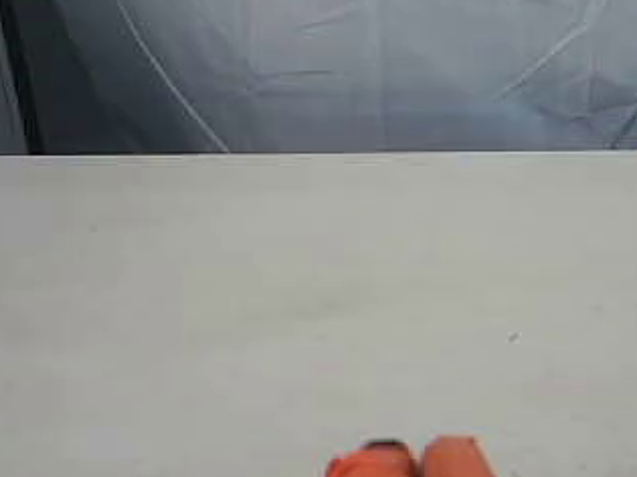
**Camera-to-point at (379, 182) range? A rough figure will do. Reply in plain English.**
Looks like 678 millimeters.

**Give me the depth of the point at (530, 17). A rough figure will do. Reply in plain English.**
Around 749 millimeters.

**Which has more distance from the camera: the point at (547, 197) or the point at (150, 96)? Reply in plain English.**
The point at (150, 96), it's more distant.

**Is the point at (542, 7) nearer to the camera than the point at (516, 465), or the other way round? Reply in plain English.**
The closer one is the point at (516, 465).

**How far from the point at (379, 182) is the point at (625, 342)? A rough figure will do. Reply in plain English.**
Somewhere around 235 millimeters.

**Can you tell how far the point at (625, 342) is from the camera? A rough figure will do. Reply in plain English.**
494 millimeters or so.

